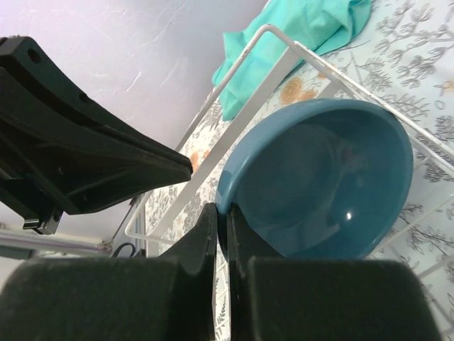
What lateral offset separates the plain blue bowl near (x=317, y=177) from the gripper's fingertips, in mm? 59 to the right
How far forward must the end effector still travel before its fingertips come level with the plain blue bowl near (x=317, y=177), in mm? 31
